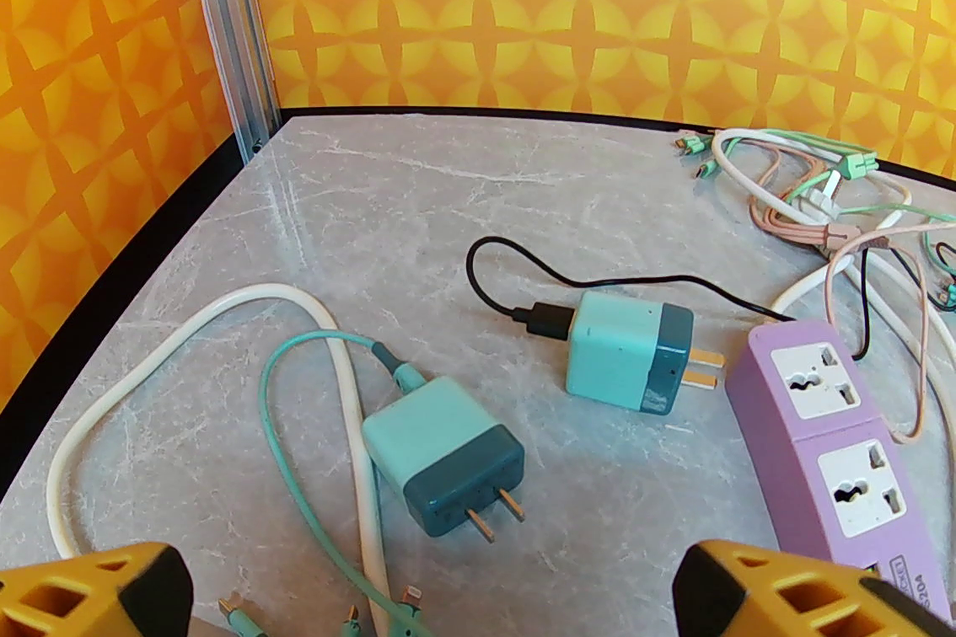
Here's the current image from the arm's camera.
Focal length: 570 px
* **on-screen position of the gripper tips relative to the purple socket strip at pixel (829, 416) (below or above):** Below.
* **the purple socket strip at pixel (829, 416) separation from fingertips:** 6.8 in.
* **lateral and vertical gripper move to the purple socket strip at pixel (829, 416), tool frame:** 6.3 in right; 1.2 in down.
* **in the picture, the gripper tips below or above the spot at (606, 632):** Above.
